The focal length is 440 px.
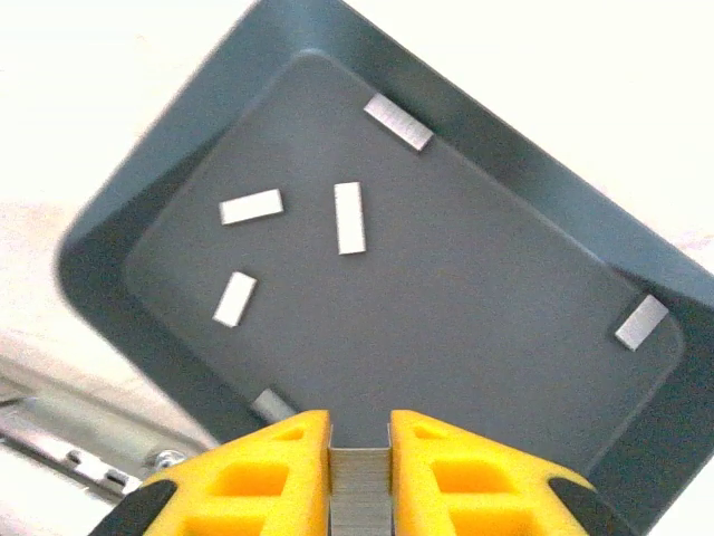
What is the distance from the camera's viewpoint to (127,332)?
8.20 inches

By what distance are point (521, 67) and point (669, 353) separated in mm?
160

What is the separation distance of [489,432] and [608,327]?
78 millimetres

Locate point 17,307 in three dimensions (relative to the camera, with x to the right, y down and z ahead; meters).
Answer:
(-0.187, 0.021, 0.242)

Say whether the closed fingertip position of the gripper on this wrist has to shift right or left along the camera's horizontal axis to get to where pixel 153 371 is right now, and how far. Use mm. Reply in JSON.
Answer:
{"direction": "left", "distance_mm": 91}

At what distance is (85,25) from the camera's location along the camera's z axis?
0.819 ft

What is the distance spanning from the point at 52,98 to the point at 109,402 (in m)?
0.175

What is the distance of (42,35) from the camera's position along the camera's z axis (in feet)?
0.826

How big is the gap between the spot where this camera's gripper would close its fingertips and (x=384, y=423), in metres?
0.135

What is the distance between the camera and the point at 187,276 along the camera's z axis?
23.4 centimetres

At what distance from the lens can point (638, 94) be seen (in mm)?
219

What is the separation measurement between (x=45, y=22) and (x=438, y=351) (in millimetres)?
289

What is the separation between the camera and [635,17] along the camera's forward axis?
22.2cm

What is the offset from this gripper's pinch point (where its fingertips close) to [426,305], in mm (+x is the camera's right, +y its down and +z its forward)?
(36, -17, 129)

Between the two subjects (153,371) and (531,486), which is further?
(153,371)

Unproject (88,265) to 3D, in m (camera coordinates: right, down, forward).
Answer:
(-0.130, -0.002, 0.214)

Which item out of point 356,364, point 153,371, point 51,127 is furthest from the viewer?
point 51,127

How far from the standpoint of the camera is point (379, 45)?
0.647 feet

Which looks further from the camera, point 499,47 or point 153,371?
point 499,47

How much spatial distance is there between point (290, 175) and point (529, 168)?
11.8 cm

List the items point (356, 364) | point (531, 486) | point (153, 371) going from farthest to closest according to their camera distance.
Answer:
point (356, 364) > point (153, 371) > point (531, 486)

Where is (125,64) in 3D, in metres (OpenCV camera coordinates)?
(-0.128, -0.116, 0.246)

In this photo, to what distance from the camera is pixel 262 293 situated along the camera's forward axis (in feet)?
0.754

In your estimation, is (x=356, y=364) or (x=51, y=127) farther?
(x=51, y=127)

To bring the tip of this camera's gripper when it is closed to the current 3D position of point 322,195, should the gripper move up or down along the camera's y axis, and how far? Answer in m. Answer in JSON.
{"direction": "up", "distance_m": 0.074}

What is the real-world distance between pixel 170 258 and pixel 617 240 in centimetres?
22.1

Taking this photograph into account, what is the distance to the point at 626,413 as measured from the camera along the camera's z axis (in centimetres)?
21.0
